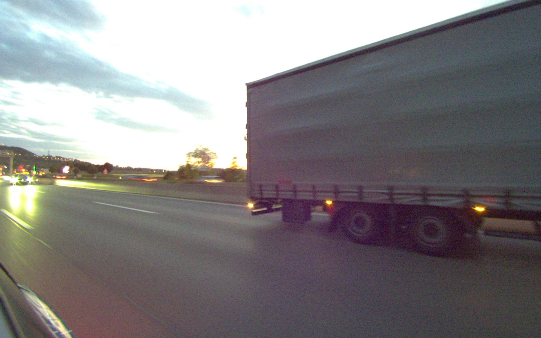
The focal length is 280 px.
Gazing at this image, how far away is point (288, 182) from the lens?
686 centimetres

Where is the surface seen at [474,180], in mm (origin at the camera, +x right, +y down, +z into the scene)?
(3320, 190, 4487)

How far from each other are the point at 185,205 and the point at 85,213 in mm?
3950

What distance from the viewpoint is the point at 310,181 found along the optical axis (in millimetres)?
6459

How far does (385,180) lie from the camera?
17.7 ft

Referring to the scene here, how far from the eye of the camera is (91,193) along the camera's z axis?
71.9 ft

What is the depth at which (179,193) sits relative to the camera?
17.0 m

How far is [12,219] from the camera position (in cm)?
922

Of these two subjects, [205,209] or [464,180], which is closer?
[464,180]

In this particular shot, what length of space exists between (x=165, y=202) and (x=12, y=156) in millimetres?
87463

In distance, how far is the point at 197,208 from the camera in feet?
39.3

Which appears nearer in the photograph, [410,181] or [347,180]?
[410,181]

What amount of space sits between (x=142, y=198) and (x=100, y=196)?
395 cm

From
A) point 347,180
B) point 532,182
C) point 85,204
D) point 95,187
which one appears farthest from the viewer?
point 95,187

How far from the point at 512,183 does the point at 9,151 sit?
101 metres

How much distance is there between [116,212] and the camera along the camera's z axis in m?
10.9

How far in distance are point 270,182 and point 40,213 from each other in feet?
30.4

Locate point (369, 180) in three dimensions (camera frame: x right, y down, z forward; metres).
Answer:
(2.05, 0.24, 5.59)

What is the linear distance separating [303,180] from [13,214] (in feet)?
36.5

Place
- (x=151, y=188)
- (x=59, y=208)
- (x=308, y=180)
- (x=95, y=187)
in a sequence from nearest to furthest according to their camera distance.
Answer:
(x=308, y=180)
(x=59, y=208)
(x=151, y=188)
(x=95, y=187)

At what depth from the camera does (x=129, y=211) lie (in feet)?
36.4

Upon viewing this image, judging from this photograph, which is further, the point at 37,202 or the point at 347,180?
the point at 37,202

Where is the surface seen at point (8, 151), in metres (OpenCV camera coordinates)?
(-68.85, -4.15, 75.12)
